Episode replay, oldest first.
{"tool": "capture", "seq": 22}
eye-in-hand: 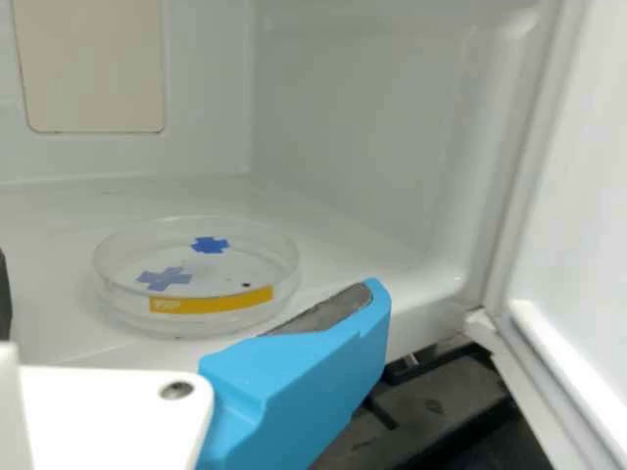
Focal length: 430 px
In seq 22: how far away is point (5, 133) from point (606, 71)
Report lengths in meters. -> roughly 0.372 metres
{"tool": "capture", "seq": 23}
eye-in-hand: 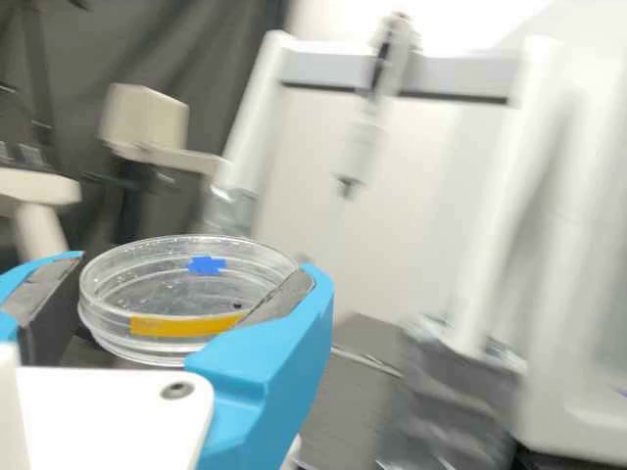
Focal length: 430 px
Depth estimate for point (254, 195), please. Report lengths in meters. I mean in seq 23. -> roughly 0.481 metres
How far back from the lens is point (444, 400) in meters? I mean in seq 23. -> roughly 0.343 metres
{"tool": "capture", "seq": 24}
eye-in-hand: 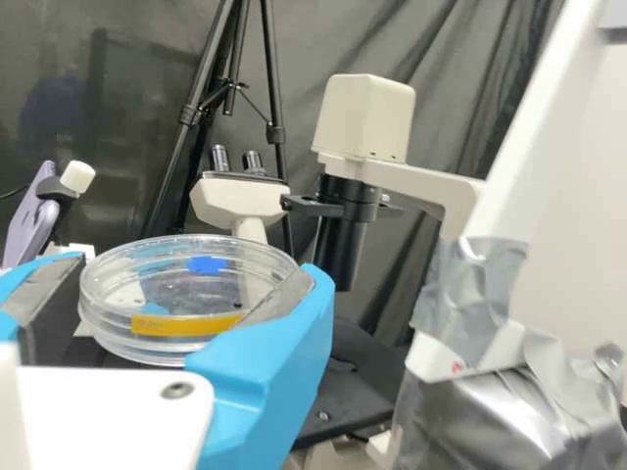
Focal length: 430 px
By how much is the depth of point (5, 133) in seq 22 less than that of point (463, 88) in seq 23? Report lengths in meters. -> 0.066 metres
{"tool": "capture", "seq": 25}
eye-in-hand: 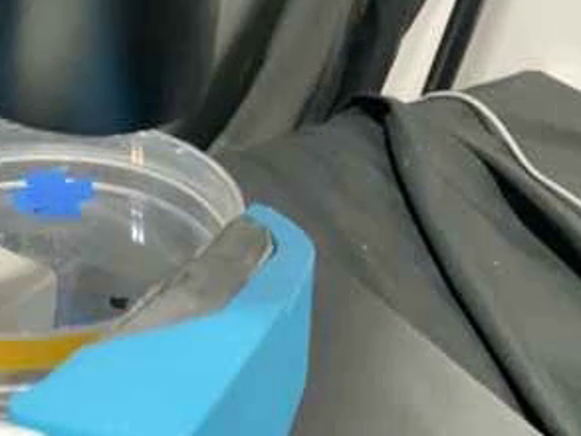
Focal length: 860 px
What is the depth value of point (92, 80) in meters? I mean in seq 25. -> roughly 0.112 metres
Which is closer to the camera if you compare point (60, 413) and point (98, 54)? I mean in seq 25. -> point (60, 413)
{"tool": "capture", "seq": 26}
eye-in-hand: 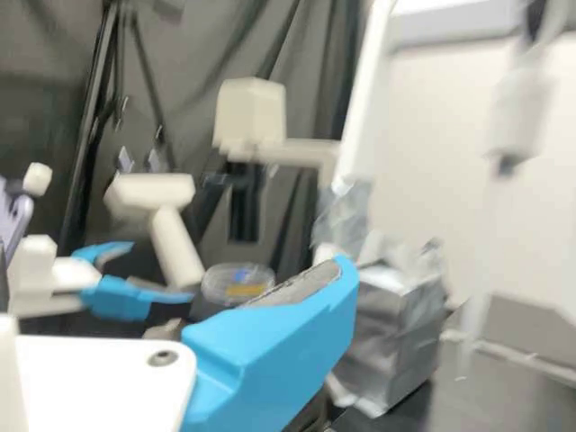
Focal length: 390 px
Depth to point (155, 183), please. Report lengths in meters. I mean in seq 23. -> roughly 0.577 metres
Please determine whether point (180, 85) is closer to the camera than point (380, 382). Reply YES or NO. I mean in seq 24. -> NO
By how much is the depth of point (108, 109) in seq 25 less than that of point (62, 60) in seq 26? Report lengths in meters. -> 0.759 metres
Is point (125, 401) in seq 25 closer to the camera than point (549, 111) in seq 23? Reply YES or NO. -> YES
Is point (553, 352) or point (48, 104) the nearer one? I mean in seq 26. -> point (553, 352)
